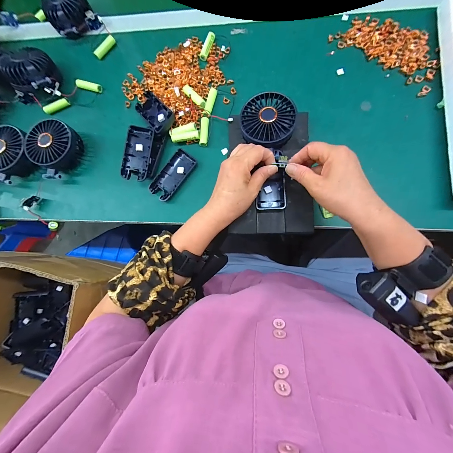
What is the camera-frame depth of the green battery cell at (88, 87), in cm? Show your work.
Edges: (75, 82), (102, 90)
Real span parallel to the image plane ≈ 5.7 cm
Span in pixels = √((102 - 75)² + (90 - 82)²) = 28 px
Focal length ≈ 210 px
Distance = focal length · real span / span in pixels = 210 · 5.7 / 28 = 42.8 cm
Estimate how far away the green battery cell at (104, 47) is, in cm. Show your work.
Edges: (114, 37), (96, 57)
Real span parallel to the image plane ≈ 5.4 cm
Span in pixels = √((114 - 96)² + (57 - 37)²) = 27 px
Distance = focal length · real span / span in pixels = 210 · 5.4 / 27 = 42.0 cm
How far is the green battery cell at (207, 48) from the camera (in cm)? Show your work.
Edges: (213, 32), (201, 60)
Real span parallel to the image plane ≈ 5.7 cm
Span in pixels = √((213 - 201)² + (60 - 32)²) = 30 px
Distance = focal length · real span / span in pixels = 210 · 5.7 / 30 = 39.9 cm
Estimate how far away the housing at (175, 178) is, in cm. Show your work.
Edges: (193, 157), (159, 199)
Real span parallel to the image plane ≈ 9.5 cm
Span in pixels = √((193 - 159)² + (199 - 157)²) = 54 px
Distance = focal length · real span / span in pixels = 210 · 9.5 / 54 = 36.9 cm
